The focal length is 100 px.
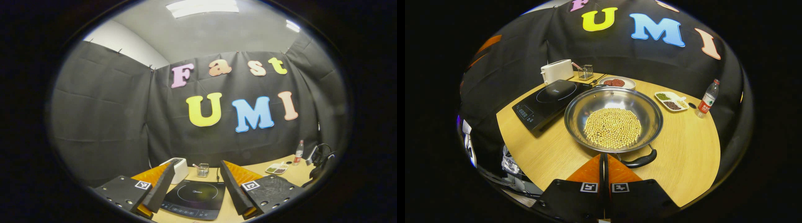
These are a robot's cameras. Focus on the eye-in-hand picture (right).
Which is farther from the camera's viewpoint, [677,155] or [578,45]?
[578,45]

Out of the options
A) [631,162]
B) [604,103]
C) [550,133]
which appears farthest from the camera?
[604,103]

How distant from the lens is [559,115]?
13.43 inches

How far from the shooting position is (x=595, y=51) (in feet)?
1.945

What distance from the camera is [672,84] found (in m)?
0.496

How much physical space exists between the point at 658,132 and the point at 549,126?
0.326 m

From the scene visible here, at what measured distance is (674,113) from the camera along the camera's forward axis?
0.337 meters

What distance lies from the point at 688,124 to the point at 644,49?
52.2 cm

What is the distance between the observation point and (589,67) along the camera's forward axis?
58.7cm

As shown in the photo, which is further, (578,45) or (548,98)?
(578,45)

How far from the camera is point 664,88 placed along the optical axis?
522 millimetres

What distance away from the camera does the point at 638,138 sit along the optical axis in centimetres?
25.0

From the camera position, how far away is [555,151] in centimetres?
23.3

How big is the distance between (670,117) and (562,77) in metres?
0.650

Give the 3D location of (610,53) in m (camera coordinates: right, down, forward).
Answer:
(0.046, -0.467, 0.559)

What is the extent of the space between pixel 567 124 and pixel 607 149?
118mm

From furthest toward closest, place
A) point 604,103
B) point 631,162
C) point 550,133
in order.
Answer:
point 604,103 > point 550,133 > point 631,162

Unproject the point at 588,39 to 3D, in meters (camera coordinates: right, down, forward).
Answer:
(-0.119, -0.631, 0.545)

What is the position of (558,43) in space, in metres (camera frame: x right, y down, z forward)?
(-0.438, -0.775, 0.655)

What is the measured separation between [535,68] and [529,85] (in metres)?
0.260

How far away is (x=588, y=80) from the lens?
0.592 metres

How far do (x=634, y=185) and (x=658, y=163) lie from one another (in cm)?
18.8

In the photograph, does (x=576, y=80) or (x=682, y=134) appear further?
(x=576, y=80)
